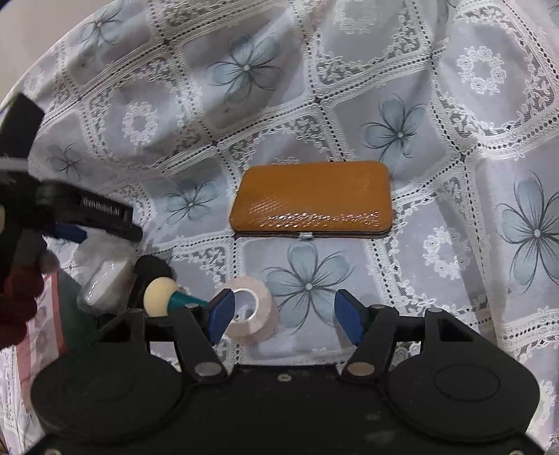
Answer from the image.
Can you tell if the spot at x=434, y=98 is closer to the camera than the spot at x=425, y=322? Nope
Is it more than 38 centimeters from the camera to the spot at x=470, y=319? Nope
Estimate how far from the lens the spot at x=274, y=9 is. Estimated at 17.5 centimeters.
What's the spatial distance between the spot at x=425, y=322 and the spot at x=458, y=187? The distance is about 13.6 centimeters.
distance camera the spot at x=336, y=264 About 21.0 centimeters.
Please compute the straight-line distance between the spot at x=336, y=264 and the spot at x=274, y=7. About 24.0 centimeters apart.
